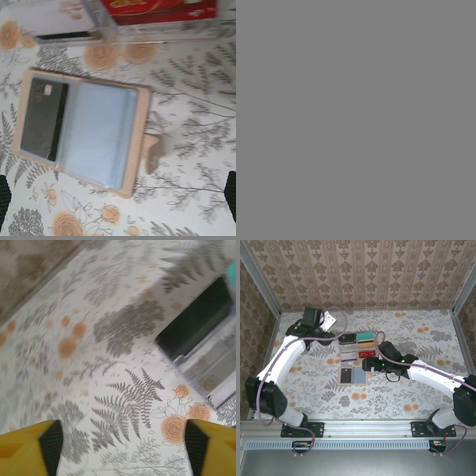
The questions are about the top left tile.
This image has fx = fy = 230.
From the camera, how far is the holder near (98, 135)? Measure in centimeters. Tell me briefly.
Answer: It's roughly 22.0 cm from the lens.
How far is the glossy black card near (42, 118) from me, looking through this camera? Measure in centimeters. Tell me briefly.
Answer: I'd estimate 25.1 cm.
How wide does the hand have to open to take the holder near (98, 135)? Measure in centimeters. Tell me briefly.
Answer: Just about 10.3 cm.
